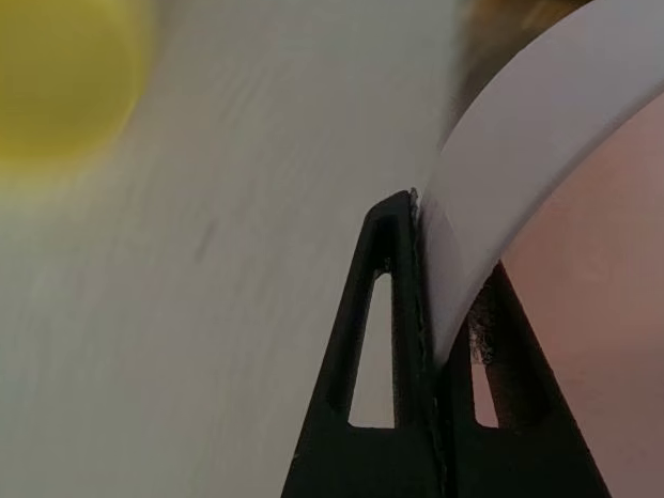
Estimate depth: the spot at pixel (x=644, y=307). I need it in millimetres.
about 170mm
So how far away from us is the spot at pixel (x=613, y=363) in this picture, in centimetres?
about 17.1cm
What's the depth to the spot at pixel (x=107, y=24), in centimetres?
about 33.4cm
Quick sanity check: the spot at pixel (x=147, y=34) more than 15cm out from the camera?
yes
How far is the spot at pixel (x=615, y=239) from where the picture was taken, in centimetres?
about 16.3cm
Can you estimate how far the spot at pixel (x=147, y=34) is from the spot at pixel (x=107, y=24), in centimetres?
about 3.4cm
